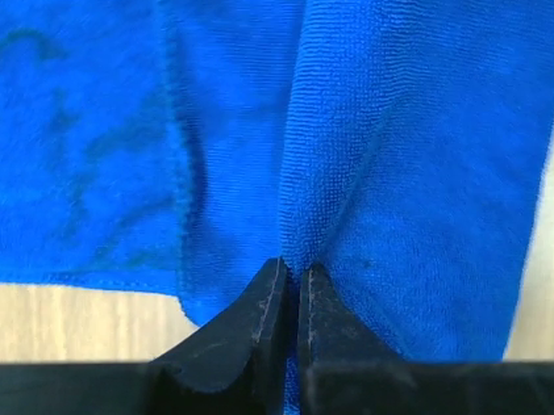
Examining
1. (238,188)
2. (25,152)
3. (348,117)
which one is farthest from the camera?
(25,152)

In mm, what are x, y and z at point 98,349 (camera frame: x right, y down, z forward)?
(-81, 65, 241)

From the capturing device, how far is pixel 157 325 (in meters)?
0.231

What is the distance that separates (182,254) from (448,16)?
12.7cm

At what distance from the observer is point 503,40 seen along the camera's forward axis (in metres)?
0.146

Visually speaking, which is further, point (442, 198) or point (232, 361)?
point (442, 198)

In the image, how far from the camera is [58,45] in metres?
0.204

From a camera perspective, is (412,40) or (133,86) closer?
(412,40)

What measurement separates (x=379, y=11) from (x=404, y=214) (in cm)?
5.5

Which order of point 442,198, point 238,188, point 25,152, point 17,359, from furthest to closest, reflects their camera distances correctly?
1. point 17,359
2. point 25,152
3. point 238,188
4. point 442,198

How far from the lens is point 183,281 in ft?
0.677

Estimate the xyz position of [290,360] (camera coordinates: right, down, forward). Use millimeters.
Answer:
(4, 39, 132)

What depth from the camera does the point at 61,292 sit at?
23.7 cm

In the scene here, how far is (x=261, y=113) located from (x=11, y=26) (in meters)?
0.105

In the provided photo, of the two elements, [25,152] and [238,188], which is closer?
[238,188]

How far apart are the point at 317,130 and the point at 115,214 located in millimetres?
115

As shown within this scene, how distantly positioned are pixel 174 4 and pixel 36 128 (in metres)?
0.078

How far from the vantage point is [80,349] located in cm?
24.3

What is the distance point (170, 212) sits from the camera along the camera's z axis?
0.204 m

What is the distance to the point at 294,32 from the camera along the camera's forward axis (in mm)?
178

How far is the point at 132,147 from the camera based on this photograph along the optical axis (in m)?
0.205

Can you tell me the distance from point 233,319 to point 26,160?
15.8 cm

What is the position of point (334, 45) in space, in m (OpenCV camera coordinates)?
(0.015, -0.040, 0.128)
